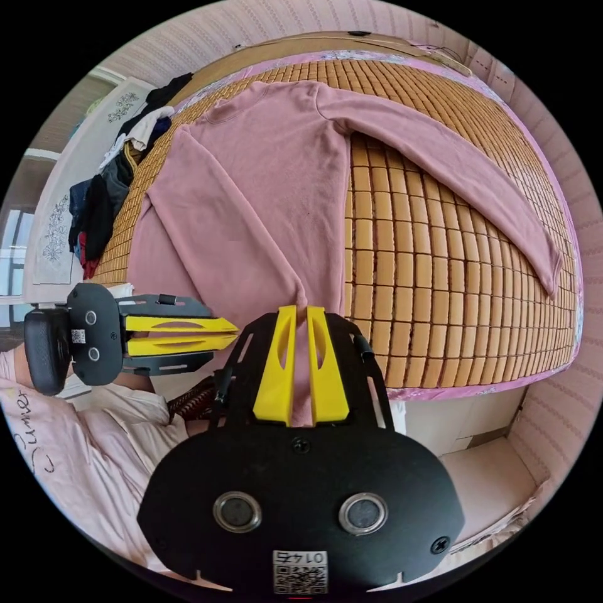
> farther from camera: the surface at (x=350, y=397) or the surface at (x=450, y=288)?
The surface at (x=450, y=288).
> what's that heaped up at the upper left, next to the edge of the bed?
a pile of clothes
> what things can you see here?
a pink long-sleeved top on a tiled mat, a pile of dark clothes, two black and yellow grippers and part of a person.
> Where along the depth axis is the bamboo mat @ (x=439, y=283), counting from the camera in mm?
161 mm.
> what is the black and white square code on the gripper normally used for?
being scanned to identify it
